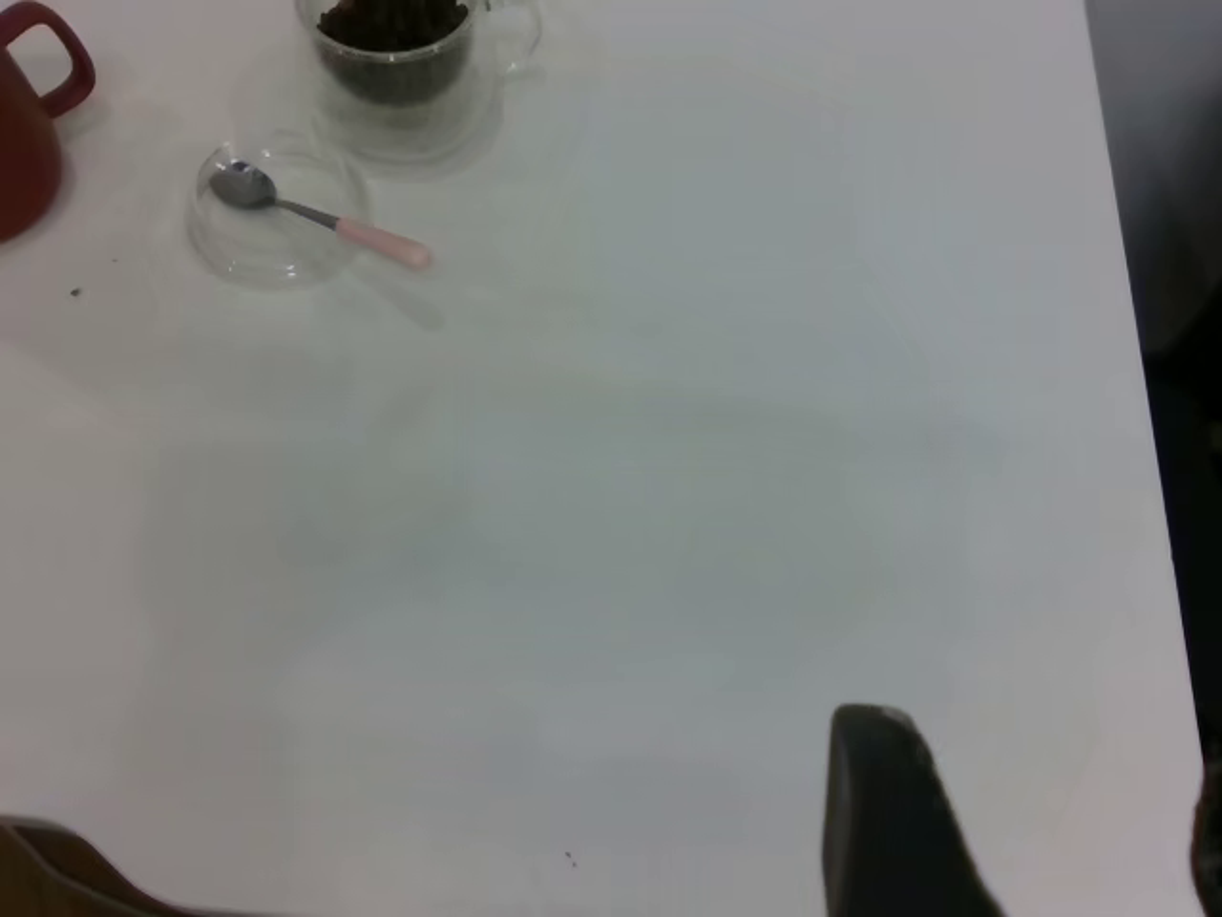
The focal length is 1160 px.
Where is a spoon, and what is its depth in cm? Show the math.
Pixel: (243, 186)
Opposite edges: (217, 174), (421, 268)
Span in the image = sqrt((421 - 217)^2 + (268 - 174)^2) = 225 px
Physical span ≈ 11.3 cm
Distance from the camera = focal length * physical span / span in the image = 1160 * 11.3 / 225 = 58.3 cm
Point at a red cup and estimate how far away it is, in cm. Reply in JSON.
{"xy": [31, 161], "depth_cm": 54.7}
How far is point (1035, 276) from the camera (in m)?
0.586
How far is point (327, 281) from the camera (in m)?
0.560
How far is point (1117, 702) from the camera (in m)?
0.483
